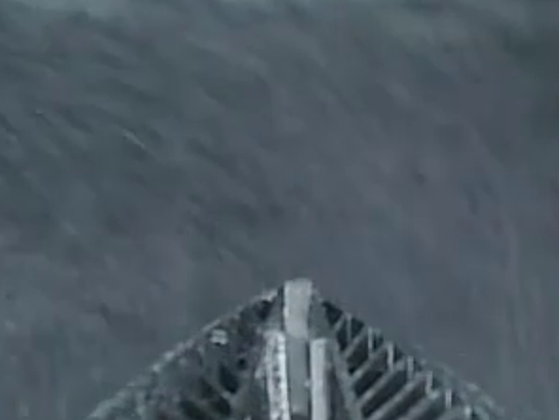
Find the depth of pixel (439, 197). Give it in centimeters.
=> around 13.7 cm
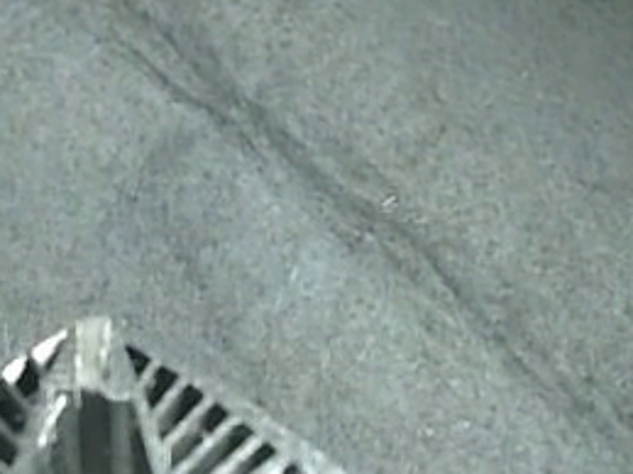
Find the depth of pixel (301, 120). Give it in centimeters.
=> around 23.4 cm
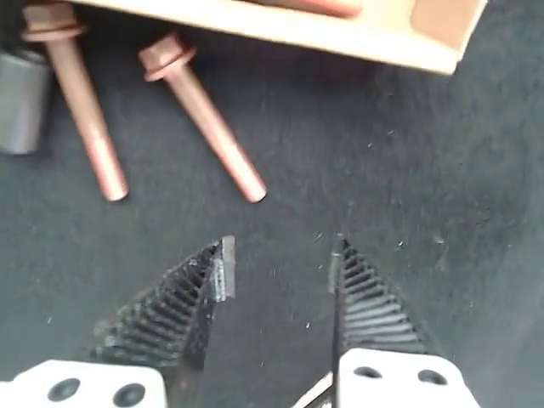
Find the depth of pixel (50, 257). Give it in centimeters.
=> around 17.9 cm
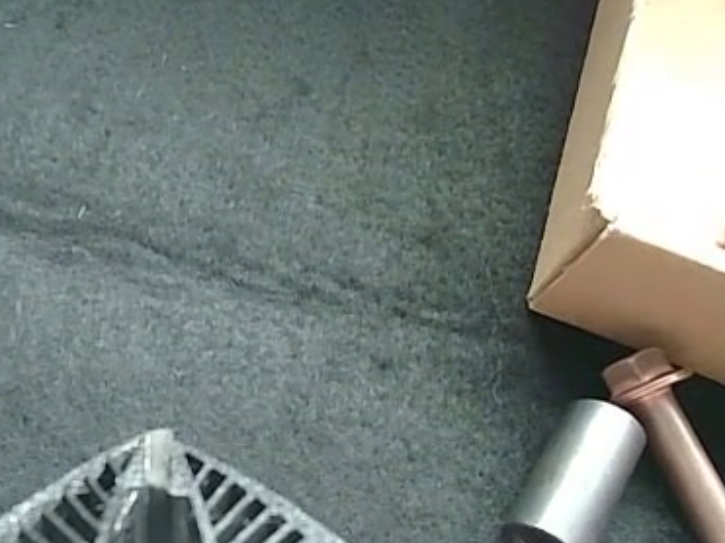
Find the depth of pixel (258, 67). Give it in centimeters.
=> around 24.7 cm
